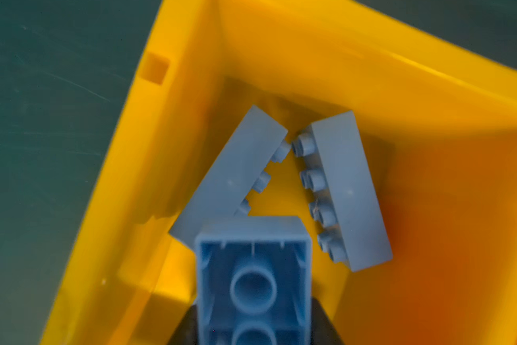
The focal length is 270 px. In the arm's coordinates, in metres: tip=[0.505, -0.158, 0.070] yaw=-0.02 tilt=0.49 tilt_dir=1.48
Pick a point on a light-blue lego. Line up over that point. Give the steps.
Light-blue lego: pixel (265, 336)
Where the gripper would land: (245, 313)
Error right in the picture ≈ 0.005 m
Error up in the picture ≈ 0.004 m
Picture right, in the arm's axes = (cos(yaw), sin(yaw)) = (cos(-0.02), sin(-0.02)) = (1.000, -0.020)
Picture up, in the arm's axes = (-sin(yaw), cos(yaw)) = (0.020, 1.000)
Move = error right × picture right + error up × picture up = 0.005 × (1.000, -0.020) + 0.004 × (0.020, 1.000) = (0.005, 0.004) m
Goal = tip + move = (0.505, -0.158) + (0.005, 0.004) = (0.510, -0.154) m
Distance to move = √(0.005² + 0.004²) = 0.006 m
Already lined up (within 0.02 m)? 0.006 < 0.02, so yes
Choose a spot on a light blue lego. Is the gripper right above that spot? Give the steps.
Light blue lego: pixel (344, 208)
Where the gripper would land: (245, 313)
Error right in the picture ≈ 0.043 m
Error up in the picture ≈ 0.031 m
Picture right, in the arm's axes = (cos(yaw), sin(yaw)) = (cos(-0.02), sin(-0.02)) = (1.000, -0.020)
Picture up, in the arm's axes = (-sin(yaw), cos(yaw)) = (0.020, 1.000)
Move = error right × picture right + error up × picture up = 0.043 × (1.000, -0.020) + 0.031 × (0.020, 1.000) = (0.044, 0.030) m
Goal = tip + move = (0.505, -0.158) + (0.044, 0.030) = (0.549, -0.128) m
Distance to move = √(0.044² + 0.030²) = 0.053 m
Lined up (within 0.02 m)? 0.053 ≥ 0.02, so no
